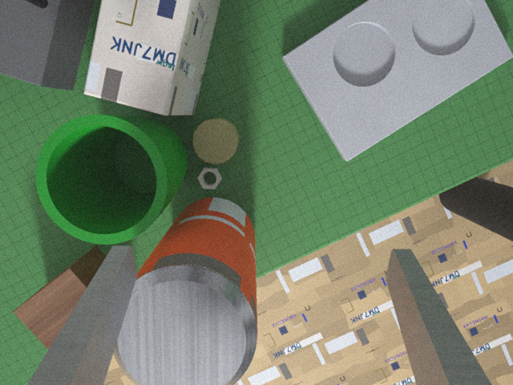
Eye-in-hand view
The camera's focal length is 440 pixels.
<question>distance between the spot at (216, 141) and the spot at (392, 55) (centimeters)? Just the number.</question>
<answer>12</answer>
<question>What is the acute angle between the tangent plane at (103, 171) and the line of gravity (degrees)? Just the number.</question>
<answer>4</answer>
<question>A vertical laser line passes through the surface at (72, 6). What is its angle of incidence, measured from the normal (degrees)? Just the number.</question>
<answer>90</answer>
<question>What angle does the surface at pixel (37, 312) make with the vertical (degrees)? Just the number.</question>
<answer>90</answer>
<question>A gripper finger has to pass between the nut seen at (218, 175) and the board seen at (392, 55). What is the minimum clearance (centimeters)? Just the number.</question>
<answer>7</answer>
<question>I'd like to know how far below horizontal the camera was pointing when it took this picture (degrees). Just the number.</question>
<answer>80</answer>
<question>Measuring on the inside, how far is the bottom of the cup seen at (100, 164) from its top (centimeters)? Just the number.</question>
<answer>8</answer>
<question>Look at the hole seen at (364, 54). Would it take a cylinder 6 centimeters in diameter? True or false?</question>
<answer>false</answer>
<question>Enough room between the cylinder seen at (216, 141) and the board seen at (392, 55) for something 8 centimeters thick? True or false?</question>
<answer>false</answer>
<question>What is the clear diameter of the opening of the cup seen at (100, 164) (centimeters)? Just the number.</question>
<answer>5</answer>
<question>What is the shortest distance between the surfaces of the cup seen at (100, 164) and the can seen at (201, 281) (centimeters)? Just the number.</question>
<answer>1</answer>
